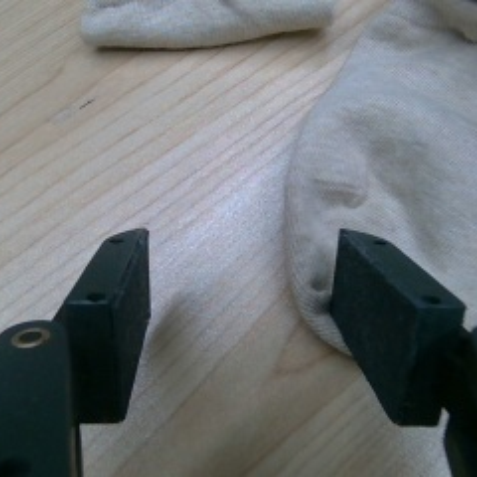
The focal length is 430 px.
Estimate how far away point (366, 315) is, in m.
0.08
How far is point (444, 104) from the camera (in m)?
0.11
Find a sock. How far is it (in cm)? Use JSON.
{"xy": [138, 24], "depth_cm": 14.6}
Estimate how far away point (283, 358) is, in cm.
10.6
